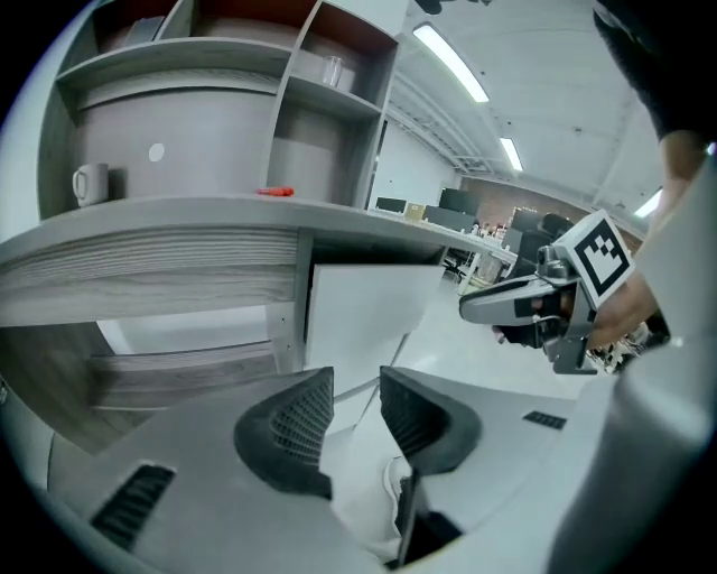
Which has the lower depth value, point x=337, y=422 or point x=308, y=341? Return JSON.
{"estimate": "point x=308, y=341"}
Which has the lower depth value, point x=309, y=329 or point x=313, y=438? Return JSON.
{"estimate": "point x=313, y=438"}
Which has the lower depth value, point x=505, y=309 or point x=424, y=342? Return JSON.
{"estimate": "point x=505, y=309"}
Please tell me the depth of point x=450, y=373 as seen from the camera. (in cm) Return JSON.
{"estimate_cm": 90.1}
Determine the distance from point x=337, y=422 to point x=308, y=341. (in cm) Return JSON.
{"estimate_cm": 39.7}
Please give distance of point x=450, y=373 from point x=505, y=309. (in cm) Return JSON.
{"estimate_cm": 102.5}
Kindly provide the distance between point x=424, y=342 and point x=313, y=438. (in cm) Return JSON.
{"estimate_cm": 121.9}
